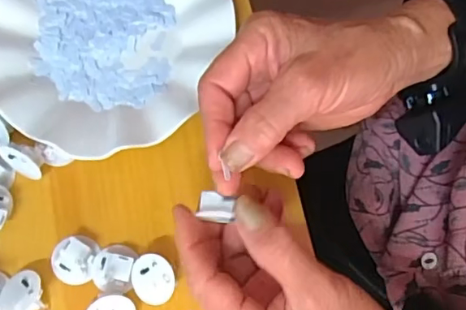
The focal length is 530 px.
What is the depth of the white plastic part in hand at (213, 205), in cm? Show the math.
Edges: (198, 203), (234, 212)
Actual span: about 2.1 cm
Span in pixels = sqrt((234 - 198)^2 + (212 - 203)^2) = 37 px
Depth = focal length * actual span / span in pixels = 530 * 2.1 / 37 = 30.1 cm
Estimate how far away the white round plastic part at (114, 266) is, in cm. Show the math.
Edges: (115, 245), (115, 293)
Actual span: about 3.2 cm
Span in pixels = 293 - 245 = 48 px
Depth = focal length * actual span / span in pixels = 530 * 3.2 / 48 = 35.3 cm
